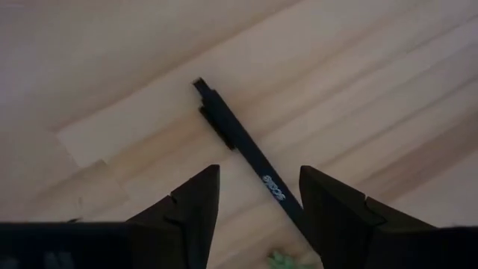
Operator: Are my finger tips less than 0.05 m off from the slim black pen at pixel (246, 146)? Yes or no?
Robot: yes
